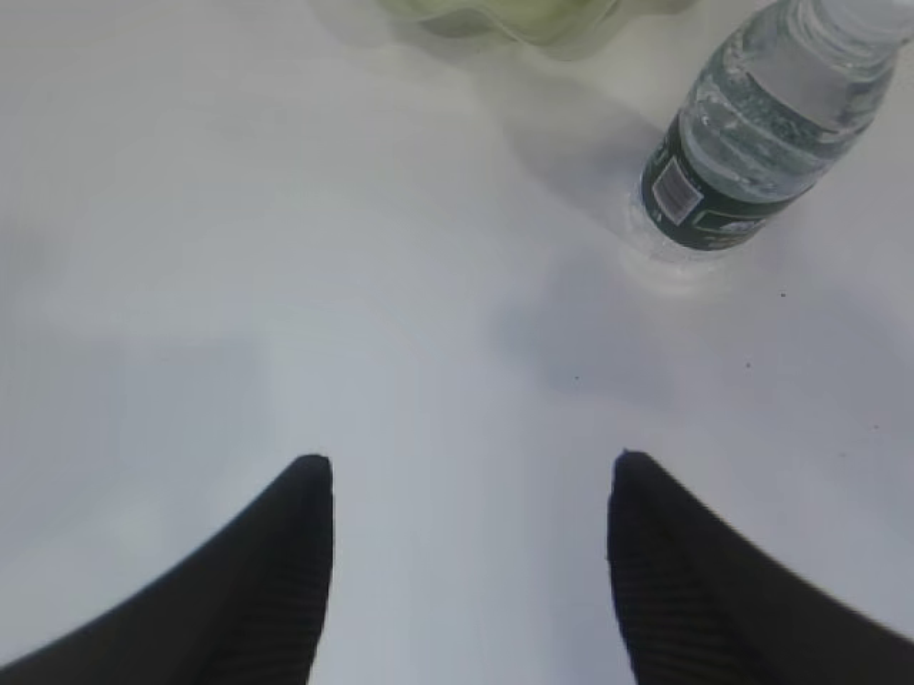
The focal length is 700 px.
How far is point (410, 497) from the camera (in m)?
0.32
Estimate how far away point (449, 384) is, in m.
0.33
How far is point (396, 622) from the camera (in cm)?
30.4
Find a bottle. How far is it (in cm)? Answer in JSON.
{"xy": [789, 93], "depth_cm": 22.7}
